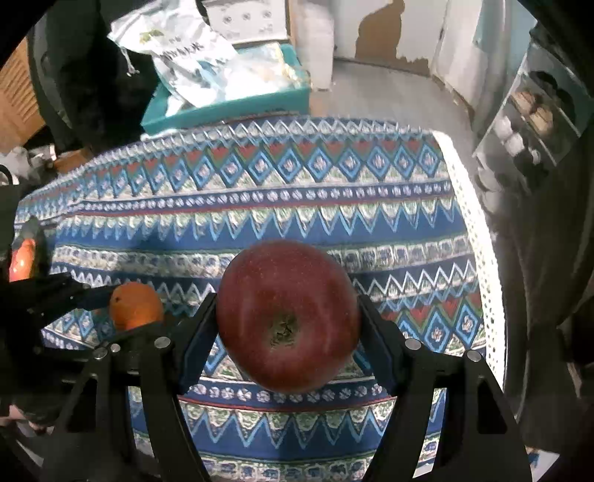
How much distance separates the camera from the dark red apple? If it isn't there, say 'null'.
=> Roughly 8.5 centimeters
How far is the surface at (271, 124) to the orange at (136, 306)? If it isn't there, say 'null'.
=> Roughly 25.7 centimeters
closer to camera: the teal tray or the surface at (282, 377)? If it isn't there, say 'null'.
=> The surface at (282, 377)
